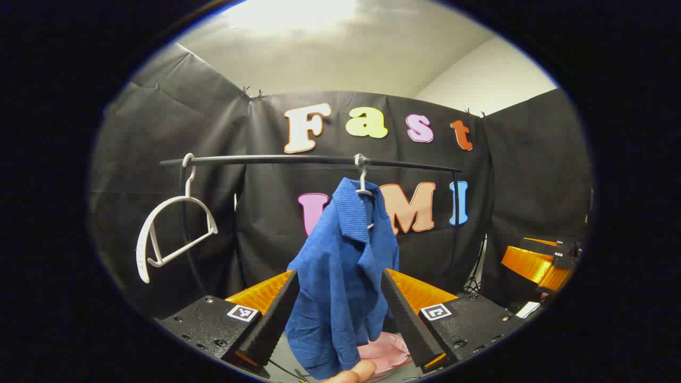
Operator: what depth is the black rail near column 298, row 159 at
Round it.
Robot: 31cm
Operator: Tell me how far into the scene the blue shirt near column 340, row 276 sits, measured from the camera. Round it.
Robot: 20cm
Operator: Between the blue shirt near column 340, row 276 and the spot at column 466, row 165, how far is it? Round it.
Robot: 106cm
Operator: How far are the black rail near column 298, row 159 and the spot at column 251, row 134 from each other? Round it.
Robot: 70cm
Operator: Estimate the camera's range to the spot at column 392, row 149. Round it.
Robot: 84cm
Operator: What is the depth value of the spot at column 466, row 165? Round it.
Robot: 83cm
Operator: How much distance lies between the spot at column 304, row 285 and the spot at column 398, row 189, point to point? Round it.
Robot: 71cm
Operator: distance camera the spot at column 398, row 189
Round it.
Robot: 79cm
